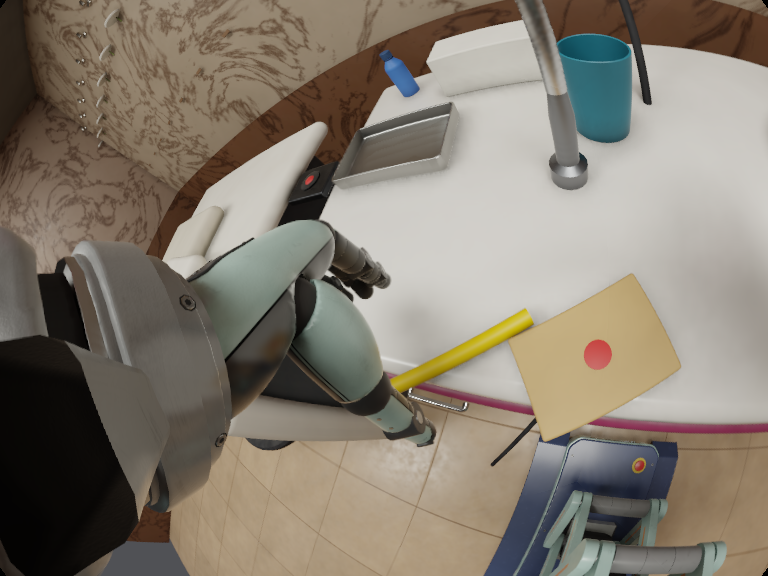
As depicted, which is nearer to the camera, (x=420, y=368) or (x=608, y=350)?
(x=608, y=350)

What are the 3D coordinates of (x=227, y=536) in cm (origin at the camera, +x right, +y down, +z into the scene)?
(-121.9, 193.6, 138.7)

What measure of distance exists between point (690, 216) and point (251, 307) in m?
0.380

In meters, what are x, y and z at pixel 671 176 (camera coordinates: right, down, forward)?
(0.331, -0.129, 0.191)

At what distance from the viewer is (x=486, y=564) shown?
0.686 metres

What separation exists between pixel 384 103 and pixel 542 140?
16.88 inches

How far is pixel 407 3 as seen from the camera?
52.7 centimetres

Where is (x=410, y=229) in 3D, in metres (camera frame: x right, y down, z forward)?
(0.035, -0.078, 0.376)

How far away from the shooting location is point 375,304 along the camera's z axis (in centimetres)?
35.7

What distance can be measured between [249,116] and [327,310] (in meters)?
1.504

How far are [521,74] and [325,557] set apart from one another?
1.978 metres

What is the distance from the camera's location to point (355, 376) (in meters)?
0.096

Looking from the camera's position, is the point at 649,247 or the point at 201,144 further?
the point at 201,144

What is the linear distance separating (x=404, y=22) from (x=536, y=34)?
2.476ft

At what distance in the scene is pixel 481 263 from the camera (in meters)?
0.299

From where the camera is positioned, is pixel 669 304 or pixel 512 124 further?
pixel 512 124

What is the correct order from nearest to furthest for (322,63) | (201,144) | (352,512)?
(322,63), (352,512), (201,144)

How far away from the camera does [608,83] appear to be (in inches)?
7.07

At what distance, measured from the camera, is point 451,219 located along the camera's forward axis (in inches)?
13.59

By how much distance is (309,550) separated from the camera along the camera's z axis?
1.067 meters

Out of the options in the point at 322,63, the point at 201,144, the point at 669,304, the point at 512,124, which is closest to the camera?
the point at 669,304

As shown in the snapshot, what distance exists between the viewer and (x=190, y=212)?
2331 millimetres

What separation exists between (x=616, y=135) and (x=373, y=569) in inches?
65.77
